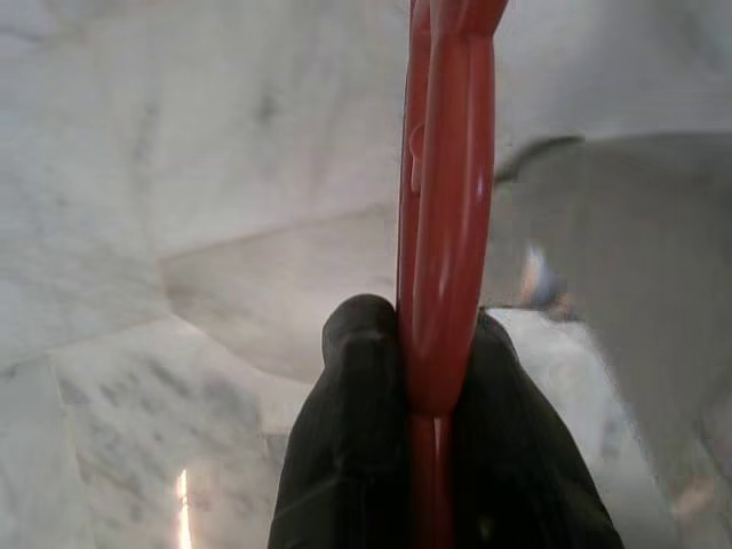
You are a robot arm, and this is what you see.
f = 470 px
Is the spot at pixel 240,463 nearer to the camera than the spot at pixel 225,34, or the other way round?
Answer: the spot at pixel 225,34
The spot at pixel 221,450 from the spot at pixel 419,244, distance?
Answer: 722 millimeters
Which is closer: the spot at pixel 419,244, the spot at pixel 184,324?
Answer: the spot at pixel 419,244
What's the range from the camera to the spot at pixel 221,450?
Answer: 692 millimeters
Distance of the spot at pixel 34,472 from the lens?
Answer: 747 millimeters
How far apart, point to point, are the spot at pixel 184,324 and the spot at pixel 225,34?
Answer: 392 millimeters
